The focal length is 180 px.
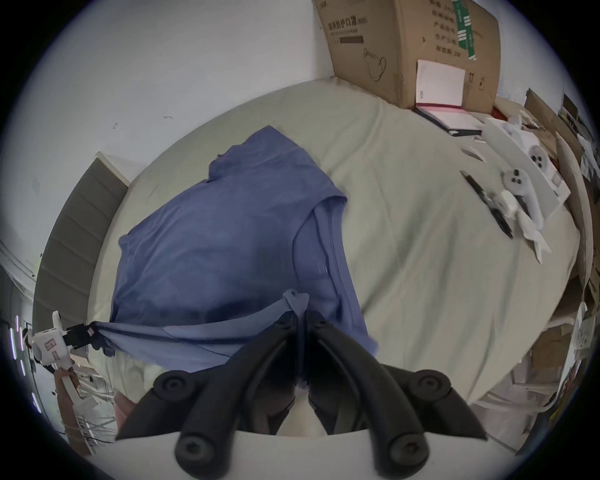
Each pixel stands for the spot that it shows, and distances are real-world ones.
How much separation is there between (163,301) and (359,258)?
0.33 metres

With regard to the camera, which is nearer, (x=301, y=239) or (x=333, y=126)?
(x=301, y=239)

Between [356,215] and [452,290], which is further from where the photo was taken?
[356,215]

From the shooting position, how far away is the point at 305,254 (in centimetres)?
21.9

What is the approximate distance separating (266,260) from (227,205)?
146 mm

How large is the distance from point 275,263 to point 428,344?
206 mm

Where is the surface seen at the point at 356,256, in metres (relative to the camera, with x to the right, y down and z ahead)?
(0.067, 0.019, 0.203)

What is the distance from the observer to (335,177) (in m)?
0.27

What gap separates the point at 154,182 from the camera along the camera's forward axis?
54.4 cm

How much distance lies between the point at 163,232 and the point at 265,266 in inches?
11.56

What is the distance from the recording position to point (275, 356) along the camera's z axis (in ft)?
0.21

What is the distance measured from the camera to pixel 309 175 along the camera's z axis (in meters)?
0.27

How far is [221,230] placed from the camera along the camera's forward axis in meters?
0.28

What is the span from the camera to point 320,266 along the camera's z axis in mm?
206

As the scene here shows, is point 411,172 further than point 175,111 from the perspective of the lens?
No

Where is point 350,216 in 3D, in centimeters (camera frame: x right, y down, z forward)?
(6.8, -3.2, 23.0)

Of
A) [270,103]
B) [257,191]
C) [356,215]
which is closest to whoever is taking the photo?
[356,215]

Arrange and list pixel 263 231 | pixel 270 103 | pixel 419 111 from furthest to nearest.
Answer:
pixel 270 103 > pixel 419 111 > pixel 263 231

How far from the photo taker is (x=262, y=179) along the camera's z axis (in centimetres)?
30.9

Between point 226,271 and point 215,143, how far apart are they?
19.09 inches

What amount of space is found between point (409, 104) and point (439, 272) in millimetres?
487

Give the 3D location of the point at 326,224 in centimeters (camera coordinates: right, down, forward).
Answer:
(3.4, -2.0, 22.3)

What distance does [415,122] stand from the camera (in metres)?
0.30
